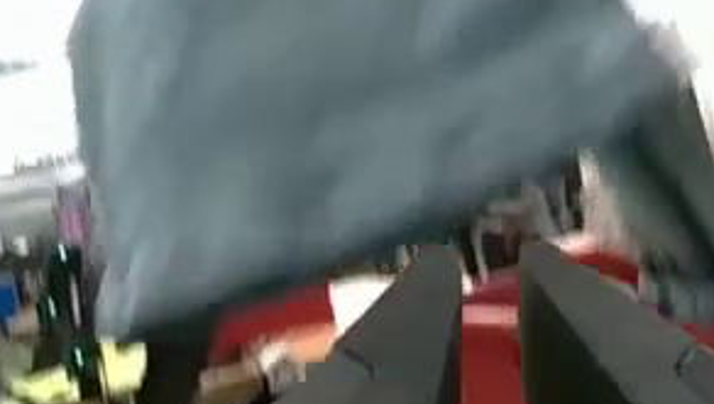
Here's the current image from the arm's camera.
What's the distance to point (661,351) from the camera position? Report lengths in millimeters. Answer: 73 mm
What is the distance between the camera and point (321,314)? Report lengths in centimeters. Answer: 275.2 cm
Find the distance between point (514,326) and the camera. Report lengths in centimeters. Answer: 50.6 cm
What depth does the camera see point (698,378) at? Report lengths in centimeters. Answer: 6.7 cm
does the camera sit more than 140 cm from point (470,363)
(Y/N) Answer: N
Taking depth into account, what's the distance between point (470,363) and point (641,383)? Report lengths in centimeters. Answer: 54.1 cm
